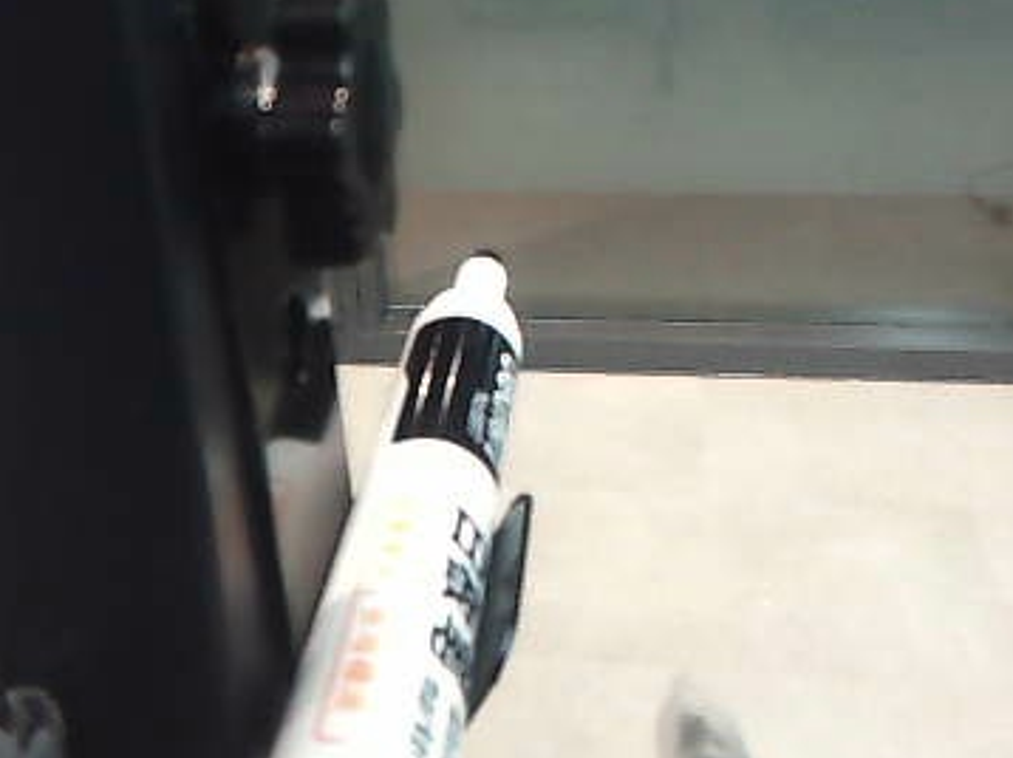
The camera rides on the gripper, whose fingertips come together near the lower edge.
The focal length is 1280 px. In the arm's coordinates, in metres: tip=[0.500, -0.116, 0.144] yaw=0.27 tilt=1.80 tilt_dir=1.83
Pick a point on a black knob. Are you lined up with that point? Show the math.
Black knob: pixel (315, 89)
Going straight down, the gripper lands at: (365, 739)
Offset right in the picture ~ -0.002 m
Offset up in the picture ~ 0.006 m
Picture right, in the arm's axes = (cos(yaw), sin(yaw)) = (cos(0.27), sin(0.27)) = (0.964, 0.267)
Picture up, in the arm's axes = (-sin(yaw), cos(yaw)) = (-0.267, 0.964)
Move = offset right * picture right + offset up * picture up = -0.002 * (0.964, 0.267) + 0.006 * (-0.267, 0.964) = (-0.004, 0.005) m
New position = tip + move = (0.500, -0.116) + (-0.004, 0.005) = (0.496, -0.111) m
Length of the move = sqrt((-0.004)**2 + 0.005**2) = 0.006 m
Lined up (within 0.02 m)? 0.006 < 0.02, so yes
